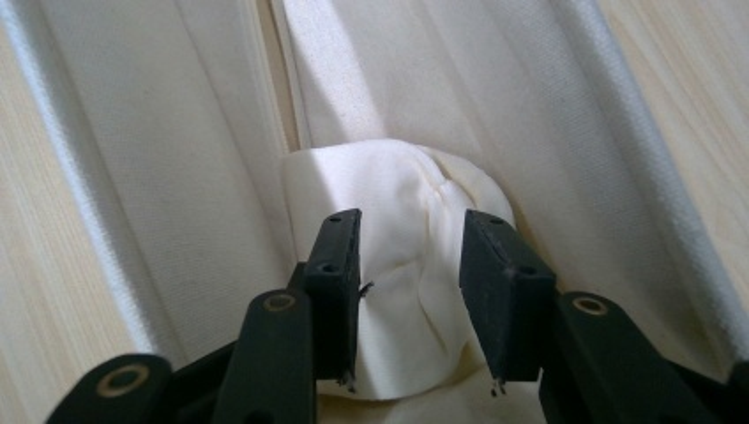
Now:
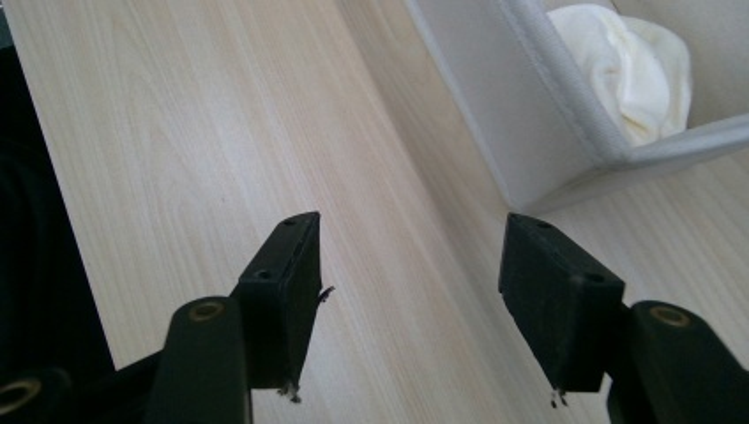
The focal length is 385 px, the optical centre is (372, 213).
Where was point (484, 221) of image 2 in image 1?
hidden
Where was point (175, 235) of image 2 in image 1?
out of view
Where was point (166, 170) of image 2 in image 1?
out of view
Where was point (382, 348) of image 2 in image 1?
out of view
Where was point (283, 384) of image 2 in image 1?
on the gripper
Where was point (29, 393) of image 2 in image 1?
on the gripper
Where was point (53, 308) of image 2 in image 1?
out of view
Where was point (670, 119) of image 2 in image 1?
hidden
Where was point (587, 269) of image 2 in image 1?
on the gripper
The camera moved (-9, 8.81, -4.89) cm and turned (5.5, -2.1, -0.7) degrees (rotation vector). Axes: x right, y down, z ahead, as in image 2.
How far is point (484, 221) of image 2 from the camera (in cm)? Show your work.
In image 1: hidden, so can't triangulate
Estimated depth ≈ 21.1 cm
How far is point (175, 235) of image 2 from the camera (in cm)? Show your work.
In image 1: out of view, so can't triangulate
Estimated depth ≈ 22.6 cm
